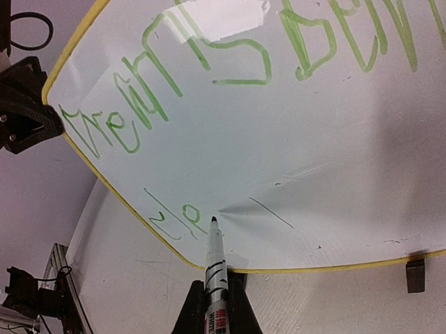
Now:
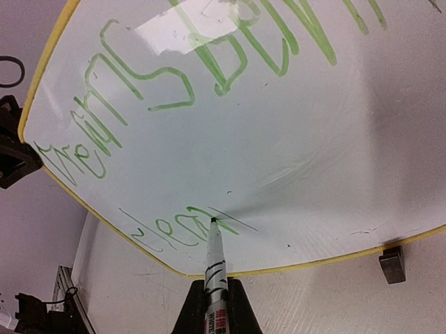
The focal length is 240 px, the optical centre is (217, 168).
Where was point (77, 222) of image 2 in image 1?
[79, 200]
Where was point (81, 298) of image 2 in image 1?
[75, 278]
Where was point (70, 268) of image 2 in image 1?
[65, 247]
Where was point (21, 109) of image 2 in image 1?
[44, 71]
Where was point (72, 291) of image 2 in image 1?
[65, 270]
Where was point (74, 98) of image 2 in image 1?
[123, 59]
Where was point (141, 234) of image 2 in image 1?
[161, 219]
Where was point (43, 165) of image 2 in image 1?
[64, 131]
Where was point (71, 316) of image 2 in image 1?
[62, 296]
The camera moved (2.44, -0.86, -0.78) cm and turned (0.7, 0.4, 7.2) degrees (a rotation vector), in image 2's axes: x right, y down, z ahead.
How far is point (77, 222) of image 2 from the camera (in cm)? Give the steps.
Same point in image 1: (79, 200)
Lens distortion: too large to triangulate
Depth by eye ≈ 56.1 cm
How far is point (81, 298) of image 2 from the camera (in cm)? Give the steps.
Same point in image 1: (75, 278)
Lens distortion: too large to triangulate
Depth by eye ≈ 44.9 cm
